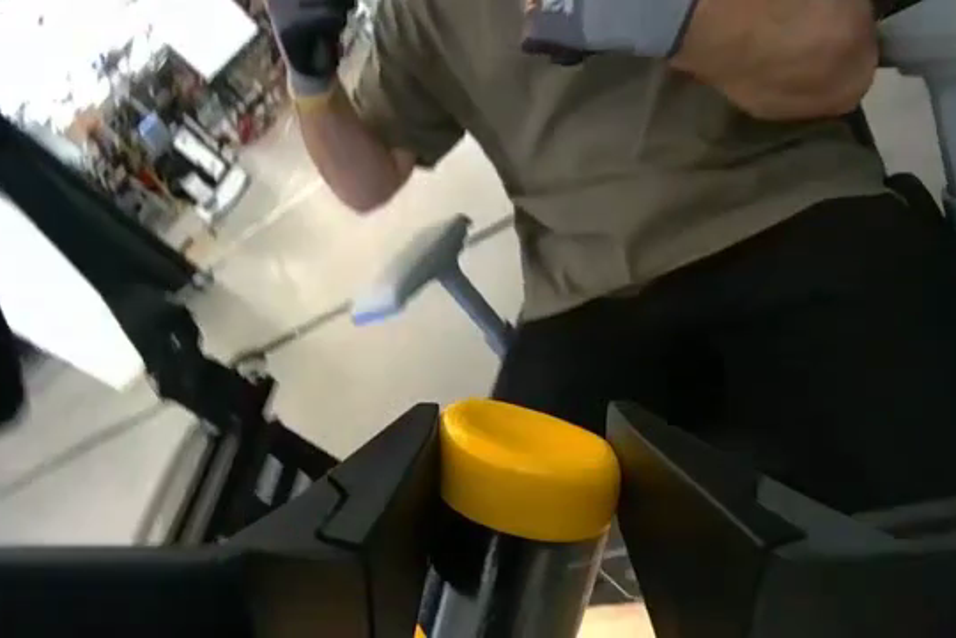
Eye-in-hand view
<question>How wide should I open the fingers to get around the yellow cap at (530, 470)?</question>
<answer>I'd say 2.9 cm.</answer>
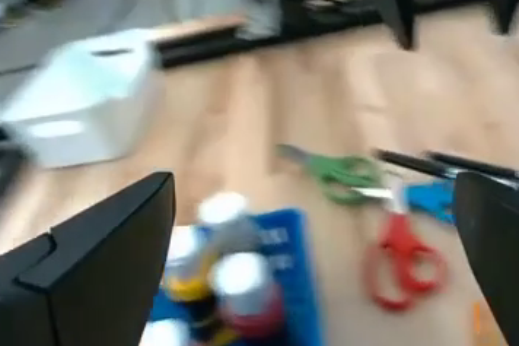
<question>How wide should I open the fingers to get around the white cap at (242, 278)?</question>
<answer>I'd say 3.4 cm.</answer>
